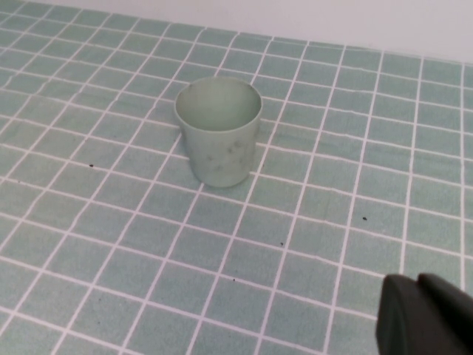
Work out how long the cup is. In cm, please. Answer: 10.3 centimetres
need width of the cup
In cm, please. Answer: 7.0 centimetres
